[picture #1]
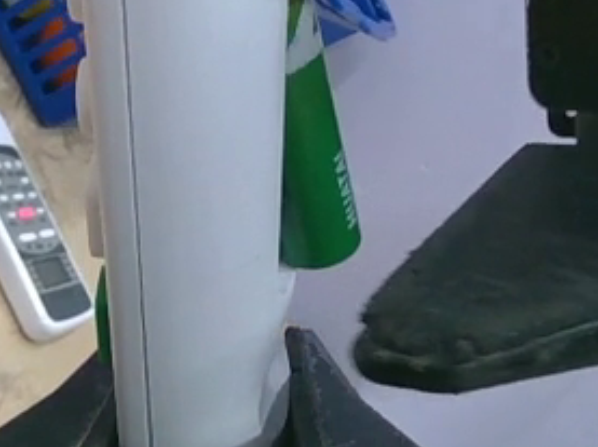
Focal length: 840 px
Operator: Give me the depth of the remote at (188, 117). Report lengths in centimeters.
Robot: 7.5 centimetres
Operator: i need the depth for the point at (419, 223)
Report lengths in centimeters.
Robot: 76.8 centimetres
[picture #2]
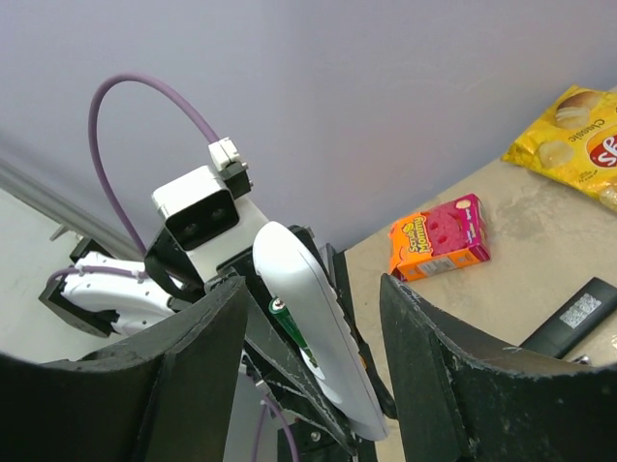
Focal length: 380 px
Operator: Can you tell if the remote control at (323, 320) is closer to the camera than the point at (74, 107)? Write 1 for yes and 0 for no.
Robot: 1
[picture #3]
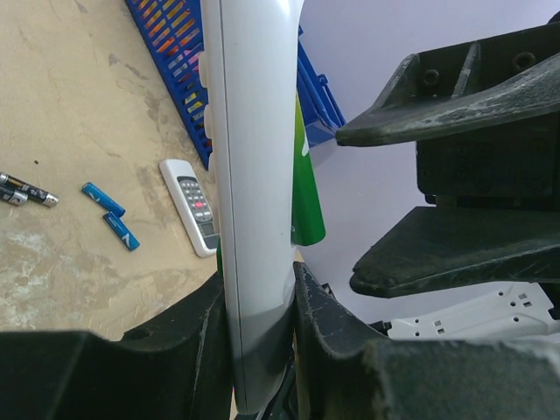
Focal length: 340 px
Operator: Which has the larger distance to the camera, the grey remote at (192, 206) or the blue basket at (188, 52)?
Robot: the blue basket
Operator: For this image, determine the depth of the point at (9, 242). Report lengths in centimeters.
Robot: 23.8 centimetres
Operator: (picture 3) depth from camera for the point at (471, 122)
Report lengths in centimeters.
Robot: 8.7 centimetres
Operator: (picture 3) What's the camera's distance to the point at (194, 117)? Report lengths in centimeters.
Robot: 53.1 centimetres
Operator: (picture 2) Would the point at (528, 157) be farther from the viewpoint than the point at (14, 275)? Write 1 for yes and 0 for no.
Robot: 0
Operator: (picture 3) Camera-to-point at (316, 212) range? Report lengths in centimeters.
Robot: 9.6 centimetres
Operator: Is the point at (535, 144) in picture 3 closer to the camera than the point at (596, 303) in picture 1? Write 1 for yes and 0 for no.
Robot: 0
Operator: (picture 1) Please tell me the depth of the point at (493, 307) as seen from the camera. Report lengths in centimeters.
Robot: 8.8 centimetres
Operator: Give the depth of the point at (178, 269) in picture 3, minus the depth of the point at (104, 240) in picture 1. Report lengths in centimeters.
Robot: 29.9 centimetres
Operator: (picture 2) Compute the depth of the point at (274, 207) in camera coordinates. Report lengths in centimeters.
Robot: 74.4 centimetres
